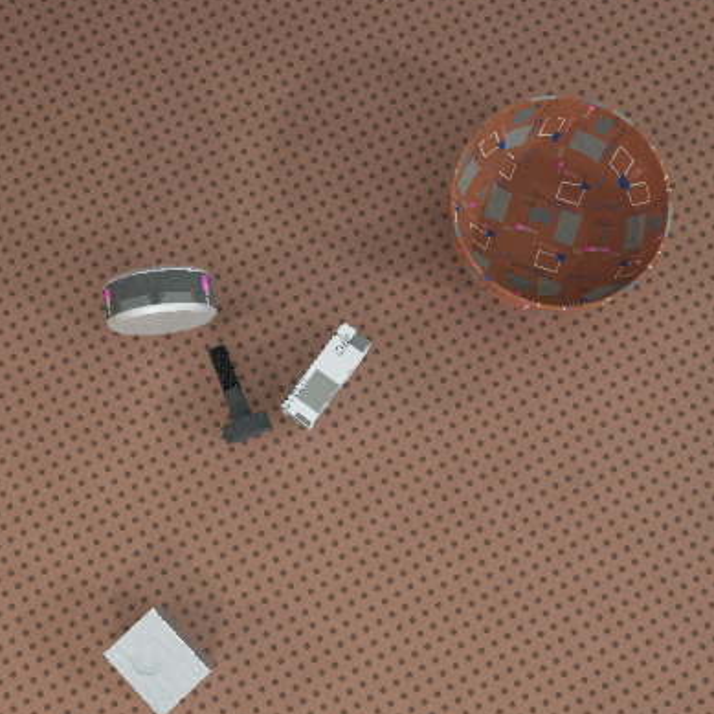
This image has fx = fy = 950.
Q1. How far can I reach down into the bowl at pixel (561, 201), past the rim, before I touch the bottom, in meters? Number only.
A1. 0.08

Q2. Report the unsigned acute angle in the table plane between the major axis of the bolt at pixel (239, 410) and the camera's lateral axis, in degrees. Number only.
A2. 68

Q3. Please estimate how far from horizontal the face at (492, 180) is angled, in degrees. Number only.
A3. 47

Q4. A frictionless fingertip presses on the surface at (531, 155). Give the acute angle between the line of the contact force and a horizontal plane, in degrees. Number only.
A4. 39

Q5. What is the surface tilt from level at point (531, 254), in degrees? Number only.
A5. 0

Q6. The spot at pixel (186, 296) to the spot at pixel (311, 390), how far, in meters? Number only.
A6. 0.12

